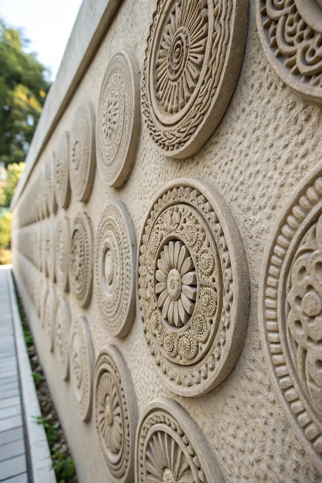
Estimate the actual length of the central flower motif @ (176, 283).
8.1 inches

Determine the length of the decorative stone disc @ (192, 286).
19.2 inches

